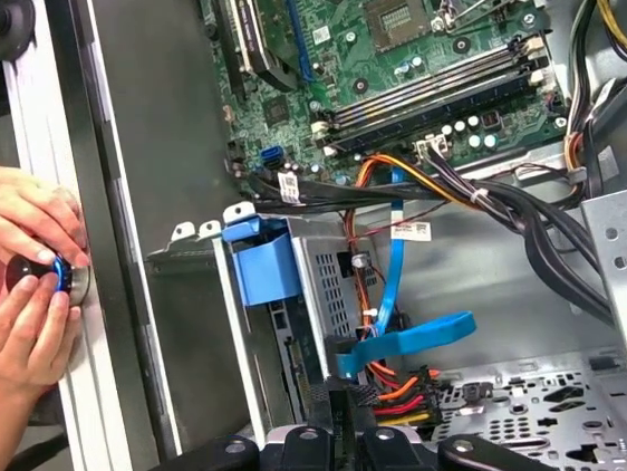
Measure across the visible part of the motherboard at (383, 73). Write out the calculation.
Physical size ≈ 26.0 cm
Opposite edges: (216, 73), (552, 73)
Size in pixels = 552 − 216 = 336 px
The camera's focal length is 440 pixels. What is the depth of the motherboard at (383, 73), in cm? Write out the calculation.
Depth = focal length × physical size ÷ size in pixels = 440 × 26.0 ÷ 336 = 34.0 cm
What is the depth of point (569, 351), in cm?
29.4
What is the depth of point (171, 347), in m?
0.254
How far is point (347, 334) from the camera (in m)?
0.242
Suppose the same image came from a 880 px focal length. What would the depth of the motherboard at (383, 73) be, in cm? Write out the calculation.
Depth = focal length × physical size ÷ size in pixels = 880 × 26.0 ÷ 336 = 68.1 cm
